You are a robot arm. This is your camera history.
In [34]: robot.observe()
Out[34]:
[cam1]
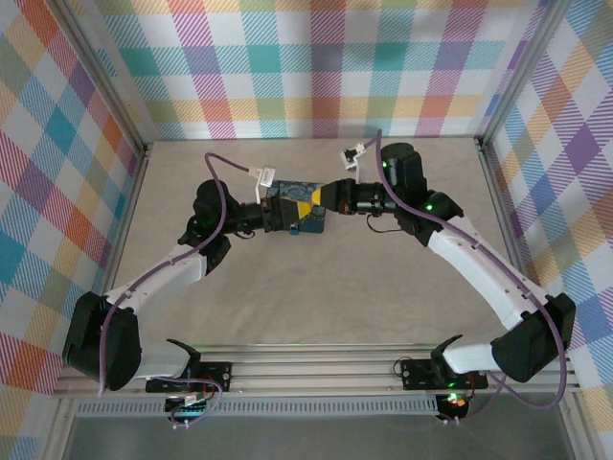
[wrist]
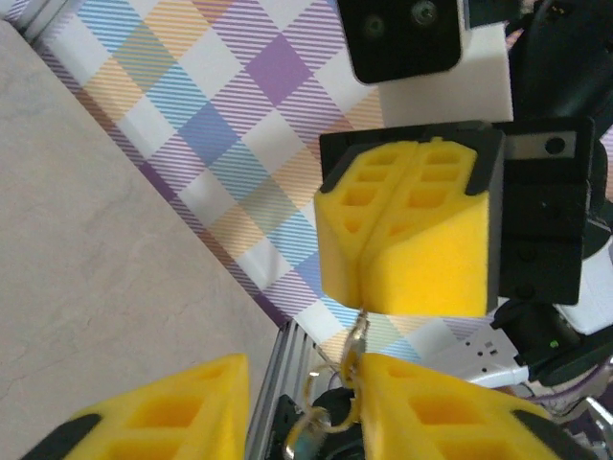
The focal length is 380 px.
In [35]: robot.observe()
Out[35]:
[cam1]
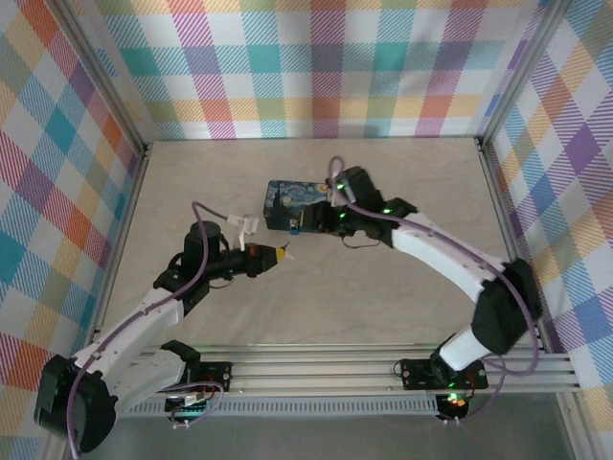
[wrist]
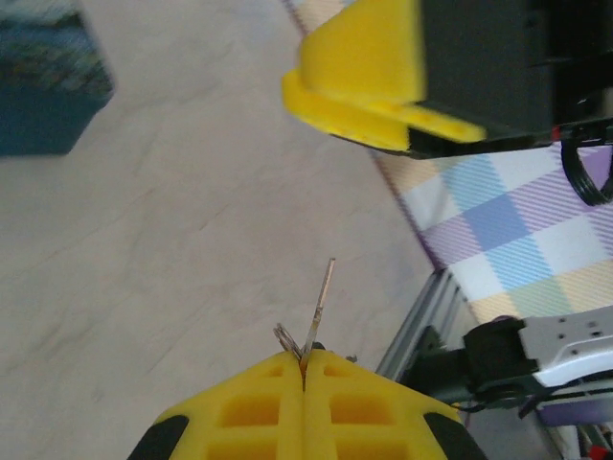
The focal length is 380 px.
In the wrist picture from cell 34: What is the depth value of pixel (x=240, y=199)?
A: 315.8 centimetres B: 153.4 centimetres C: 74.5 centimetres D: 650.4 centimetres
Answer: C
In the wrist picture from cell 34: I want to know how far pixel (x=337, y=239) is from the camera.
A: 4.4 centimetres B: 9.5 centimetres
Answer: B
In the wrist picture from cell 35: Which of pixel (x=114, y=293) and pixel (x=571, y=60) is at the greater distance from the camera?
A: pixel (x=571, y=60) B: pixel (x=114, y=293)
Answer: B
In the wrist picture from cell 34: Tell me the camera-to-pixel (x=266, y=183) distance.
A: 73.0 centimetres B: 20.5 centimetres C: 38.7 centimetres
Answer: A
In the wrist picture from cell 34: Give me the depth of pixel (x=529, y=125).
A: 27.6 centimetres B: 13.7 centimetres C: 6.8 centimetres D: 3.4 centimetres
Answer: B
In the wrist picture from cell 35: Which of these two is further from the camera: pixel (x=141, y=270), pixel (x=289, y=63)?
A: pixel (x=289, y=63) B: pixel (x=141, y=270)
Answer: A
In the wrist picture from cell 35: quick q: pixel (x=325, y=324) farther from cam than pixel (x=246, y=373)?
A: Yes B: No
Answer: A
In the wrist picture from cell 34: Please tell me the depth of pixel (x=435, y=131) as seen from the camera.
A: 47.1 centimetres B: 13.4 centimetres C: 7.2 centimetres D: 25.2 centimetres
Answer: B
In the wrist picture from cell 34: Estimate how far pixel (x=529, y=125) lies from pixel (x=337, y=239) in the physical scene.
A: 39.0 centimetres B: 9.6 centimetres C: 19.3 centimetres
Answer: B
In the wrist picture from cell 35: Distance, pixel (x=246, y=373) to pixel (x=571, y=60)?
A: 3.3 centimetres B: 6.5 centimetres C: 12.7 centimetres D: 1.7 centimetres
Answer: C
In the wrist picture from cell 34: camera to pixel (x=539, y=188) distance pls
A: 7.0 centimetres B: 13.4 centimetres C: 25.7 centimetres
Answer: B
